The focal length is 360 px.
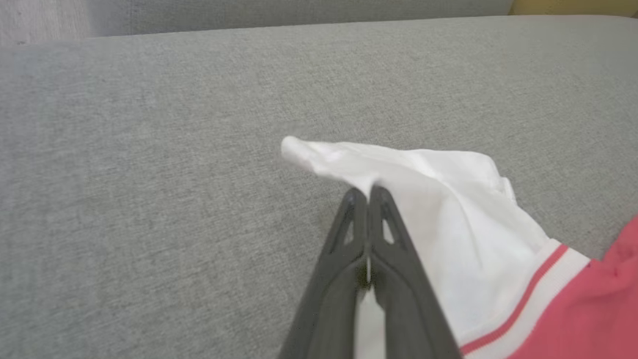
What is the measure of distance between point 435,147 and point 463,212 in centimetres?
5.7

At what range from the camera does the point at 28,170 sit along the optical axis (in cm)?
15.0

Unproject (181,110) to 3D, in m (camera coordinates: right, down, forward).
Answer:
(-0.064, -0.033, 0.177)

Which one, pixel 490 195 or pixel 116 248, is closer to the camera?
pixel 116 248

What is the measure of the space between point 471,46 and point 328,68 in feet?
0.417

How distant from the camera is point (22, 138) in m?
0.157

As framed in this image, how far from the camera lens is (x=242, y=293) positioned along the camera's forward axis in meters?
0.136

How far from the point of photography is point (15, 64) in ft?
0.592

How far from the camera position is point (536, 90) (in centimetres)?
24.1

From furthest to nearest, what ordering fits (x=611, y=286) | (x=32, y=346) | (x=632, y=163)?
1. (x=632, y=163)
2. (x=611, y=286)
3. (x=32, y=346)

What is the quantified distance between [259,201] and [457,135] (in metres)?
0.118

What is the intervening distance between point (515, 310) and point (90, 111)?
201 millimetres

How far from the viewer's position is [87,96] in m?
0.175

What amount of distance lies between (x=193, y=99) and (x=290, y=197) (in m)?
0.072

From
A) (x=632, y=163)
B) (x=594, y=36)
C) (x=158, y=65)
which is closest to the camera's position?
(x=158, y=65)

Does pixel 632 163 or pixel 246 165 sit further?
pixel 632 163

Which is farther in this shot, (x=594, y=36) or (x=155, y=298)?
(x=594, y=36)

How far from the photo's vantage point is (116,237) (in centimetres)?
14.0

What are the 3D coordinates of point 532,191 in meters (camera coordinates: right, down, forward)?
(0.118, 0.007, 0.186)

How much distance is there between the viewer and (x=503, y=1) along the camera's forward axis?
0.498 m

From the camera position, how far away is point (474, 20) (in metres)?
0.295

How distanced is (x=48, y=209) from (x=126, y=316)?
2.04 inches

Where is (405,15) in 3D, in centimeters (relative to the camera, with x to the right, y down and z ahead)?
(10.7, -20.7, 43.2)
